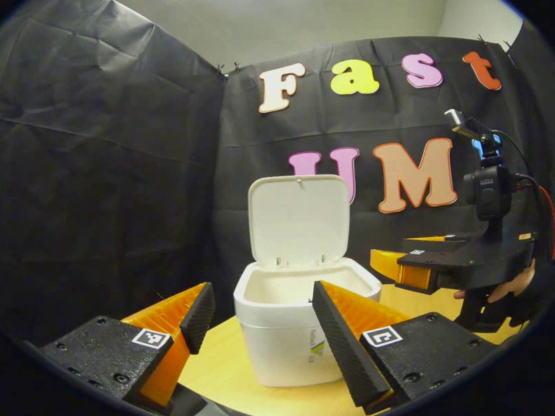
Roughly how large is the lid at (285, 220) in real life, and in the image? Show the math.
Real span ~ 20.1 cm
Opposite edges: (249, 222), (349, 219)
Apparent span = sqrt((349 - 249)**2 + (222 - 219)**2) = 100 px
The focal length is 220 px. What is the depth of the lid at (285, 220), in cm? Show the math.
Depth = focal length * real span / apparent span = 220 * 20.1 / 100 = 44.2 cm
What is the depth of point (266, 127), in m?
1.06
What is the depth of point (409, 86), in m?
0.71
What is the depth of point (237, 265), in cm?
99.9
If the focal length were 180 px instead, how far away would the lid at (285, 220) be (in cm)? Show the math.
Depth = focal length * real span / apparent span = 180 * 20.1 / 100 = 36.2 cm
